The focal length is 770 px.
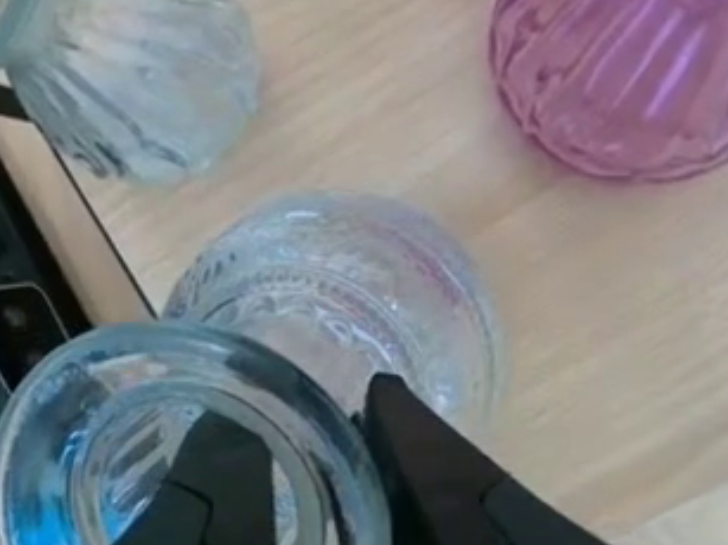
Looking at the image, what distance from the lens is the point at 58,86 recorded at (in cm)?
15.0

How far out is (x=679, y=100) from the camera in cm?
14.8

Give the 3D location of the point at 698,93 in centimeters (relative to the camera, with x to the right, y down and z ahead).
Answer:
(5.8, -3.1, 14.6)

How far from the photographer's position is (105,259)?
0.961ft

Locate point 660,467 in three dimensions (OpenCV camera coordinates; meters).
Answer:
(0.076, 0.051, 0.213)

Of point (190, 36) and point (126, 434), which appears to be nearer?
point (126, 434)

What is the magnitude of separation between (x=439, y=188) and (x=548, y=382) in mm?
60

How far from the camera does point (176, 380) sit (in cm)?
9.6

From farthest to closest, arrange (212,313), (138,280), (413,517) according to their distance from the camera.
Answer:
(138,280)
(212,313)
(413,517)

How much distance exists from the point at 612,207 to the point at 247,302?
4.72 inches

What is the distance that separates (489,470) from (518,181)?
147 millimetres

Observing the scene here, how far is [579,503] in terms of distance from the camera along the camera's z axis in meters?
0.216

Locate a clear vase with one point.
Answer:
(297, 392)

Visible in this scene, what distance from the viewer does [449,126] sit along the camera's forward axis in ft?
0.719

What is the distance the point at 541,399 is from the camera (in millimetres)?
217

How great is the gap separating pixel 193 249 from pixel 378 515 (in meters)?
0.161

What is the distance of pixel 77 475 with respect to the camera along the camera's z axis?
9.6cm

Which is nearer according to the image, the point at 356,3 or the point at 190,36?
the point at 190,36
